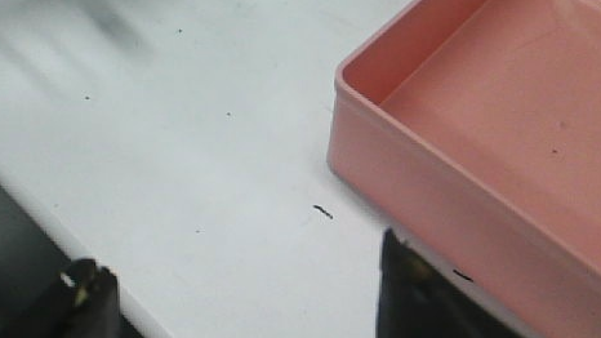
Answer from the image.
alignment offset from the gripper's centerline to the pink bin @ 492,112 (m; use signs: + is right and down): [+0.190, +0.088]
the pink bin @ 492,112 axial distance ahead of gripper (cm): 35.7
